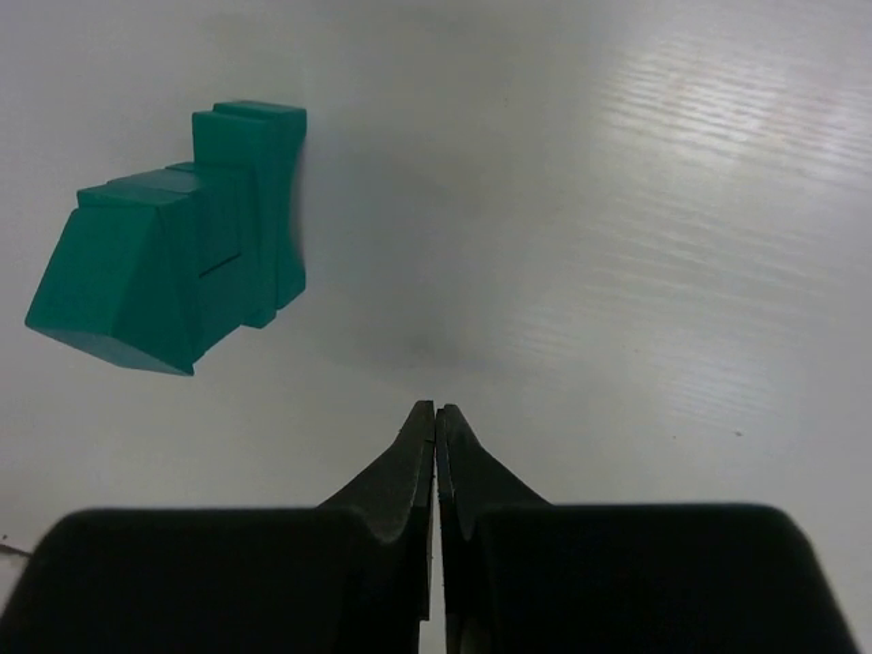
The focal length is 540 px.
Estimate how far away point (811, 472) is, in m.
0.224
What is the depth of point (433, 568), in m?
0.082
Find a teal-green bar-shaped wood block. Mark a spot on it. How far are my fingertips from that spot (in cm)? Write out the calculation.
Where the fingertips would meet: at (435, 411), depth: about 14.9 cm
Teal-green bar-shaped wood block: at (173, 255), depth: about 14.3 cm
Forward = object depth - fingertip depth = 14.3 - 14.9 = -0.6 cm
Right of the fingertips: about -7.0 cm
Down from the fingertips: about -4.3 cm
Straight-line distance = sqrt(forward^2 + right^2 + down^2) = sqrt((-0.6)^2 + (-7.0)^2 + (-4.3)^2) = 8.2 cm
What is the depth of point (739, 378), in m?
0.213
